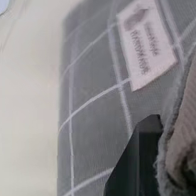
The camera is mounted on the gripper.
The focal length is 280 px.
**Next: pixel (136, 21) or pixel (185, 126), which is closer to the camera?**
Pixel (185, 126).

**In this picture, how far from the camera is the woven grey grid pouch at (123, 63)? In centimeters, please.**
13.0 cm.

**Compute the norm of the vector from the woven grey grid pouch at (123, 63) to pixel (126, 105). In centimeters, please.**
2.4 cm.

**Say which is nearer to the lens: pixel (138, 101) or pixel (106, 75).**
Pixel (138, 101).

